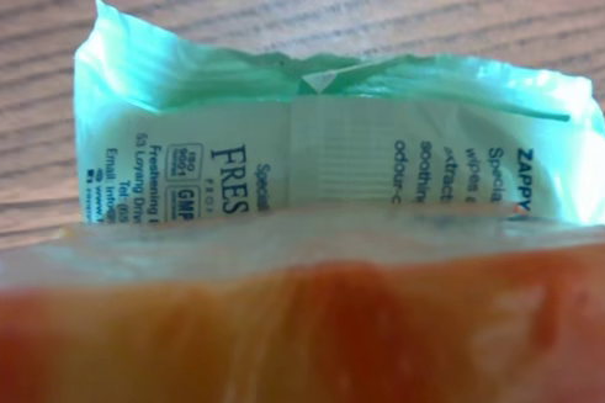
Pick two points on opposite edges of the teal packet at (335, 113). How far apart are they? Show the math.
True size ≈ 20.4 cm
Edge pixels: (75, 111), (602, 116)
Size in pixels = √((602 - 75)² + (116 - 111)²) = 527 px
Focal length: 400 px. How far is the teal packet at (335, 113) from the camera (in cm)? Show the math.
Depth = focal length · true size / size in pixels = 400 · 20.4 / 527 = 15.5 cm
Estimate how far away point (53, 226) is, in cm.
15.0
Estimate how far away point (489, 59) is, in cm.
15.5
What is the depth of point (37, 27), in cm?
13.9
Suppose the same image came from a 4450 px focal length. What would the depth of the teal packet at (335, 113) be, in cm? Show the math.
Depth = focal length · true size / size in pixels = 4450 · 20.4 / 527 = 172.3 cm
